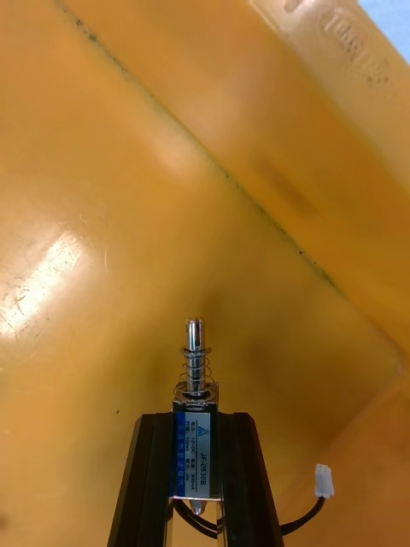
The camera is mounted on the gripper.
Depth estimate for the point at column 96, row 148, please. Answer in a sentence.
From where the picture was taken, the point at column 96, row 148 is about 11.8 centimetres away.
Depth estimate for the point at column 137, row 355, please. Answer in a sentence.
From where the picture was taken, the point at column 137, row 355 is about 12.5 centimetres away.
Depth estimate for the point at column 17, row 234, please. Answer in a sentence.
From where the picture was taken, the point at column 17, row 234 is about 11.7 centimetres away.
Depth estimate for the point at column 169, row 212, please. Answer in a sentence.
From where the picture was taken, the point at column 169, row 212 is about 12.2 centimetres away.
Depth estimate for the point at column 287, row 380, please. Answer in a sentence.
From where the picture was taken, the point at column 287, row 380 is about 13.3 centimetres away.
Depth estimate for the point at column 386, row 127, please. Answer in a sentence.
From where the picture was taken, the point at column 386, row 127 is about 6.0 centimetres away.
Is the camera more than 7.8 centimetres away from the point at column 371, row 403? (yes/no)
yes
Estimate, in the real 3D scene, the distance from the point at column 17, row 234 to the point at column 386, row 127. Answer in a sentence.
The distance from the point at column 17, row 234 to the point at column 386, row 127 is 11.4 centimetres.
